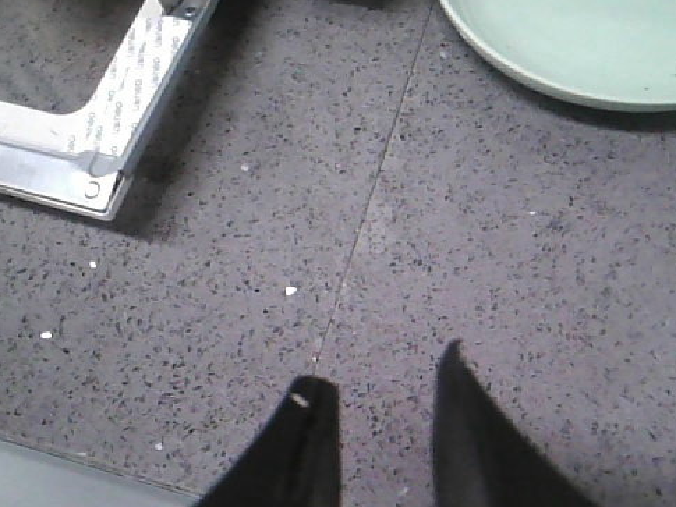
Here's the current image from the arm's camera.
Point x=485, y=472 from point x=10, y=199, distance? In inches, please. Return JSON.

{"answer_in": 11.9}

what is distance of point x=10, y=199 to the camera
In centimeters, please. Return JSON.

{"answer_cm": 32.7}

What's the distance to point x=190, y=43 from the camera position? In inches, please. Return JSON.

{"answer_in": 12.3}

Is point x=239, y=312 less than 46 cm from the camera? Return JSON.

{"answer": true}

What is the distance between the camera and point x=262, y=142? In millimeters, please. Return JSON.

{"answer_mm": 331}

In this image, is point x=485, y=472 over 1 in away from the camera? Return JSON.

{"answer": true}

